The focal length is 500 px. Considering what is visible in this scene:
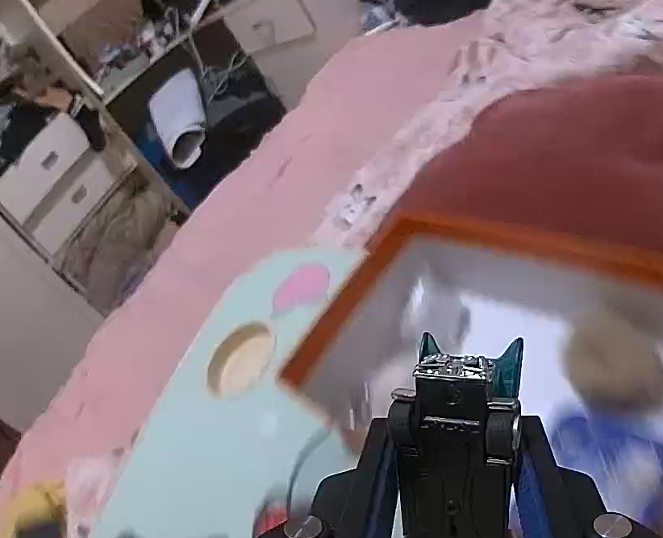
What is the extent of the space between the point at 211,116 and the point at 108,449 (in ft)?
4.408

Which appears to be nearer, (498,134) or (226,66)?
(498,134)

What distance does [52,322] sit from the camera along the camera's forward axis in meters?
1.745

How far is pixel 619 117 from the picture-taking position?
11.94 inches

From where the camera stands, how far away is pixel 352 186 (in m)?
0.761

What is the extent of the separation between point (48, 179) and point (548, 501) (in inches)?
77.94

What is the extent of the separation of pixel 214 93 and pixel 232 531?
5.785 ft

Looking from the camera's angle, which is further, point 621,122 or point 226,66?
point 226,66

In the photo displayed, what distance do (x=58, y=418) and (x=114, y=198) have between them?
3.887 feet

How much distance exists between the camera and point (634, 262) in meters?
0.191

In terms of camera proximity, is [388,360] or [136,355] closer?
[388,360]

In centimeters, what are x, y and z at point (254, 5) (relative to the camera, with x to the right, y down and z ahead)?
(-27.1, -78.5, 134.3)

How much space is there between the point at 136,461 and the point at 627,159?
462mm

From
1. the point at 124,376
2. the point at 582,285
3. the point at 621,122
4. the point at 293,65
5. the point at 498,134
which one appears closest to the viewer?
the point at 582,285

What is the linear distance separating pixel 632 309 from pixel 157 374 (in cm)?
72.4

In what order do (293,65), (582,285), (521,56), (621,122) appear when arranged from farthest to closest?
(293,65), (521,56), (621,122), (582,285)

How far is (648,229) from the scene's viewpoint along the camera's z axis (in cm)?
24.7

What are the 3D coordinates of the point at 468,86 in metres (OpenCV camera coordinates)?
(0.210, -0.302, 0.754)

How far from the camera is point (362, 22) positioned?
1361 millimetres

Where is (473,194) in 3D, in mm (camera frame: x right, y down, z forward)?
(99, -54, 341)

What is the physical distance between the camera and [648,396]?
19.3 centimetres

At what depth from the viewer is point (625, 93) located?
1.031 feet

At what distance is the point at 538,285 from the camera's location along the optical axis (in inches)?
10.02
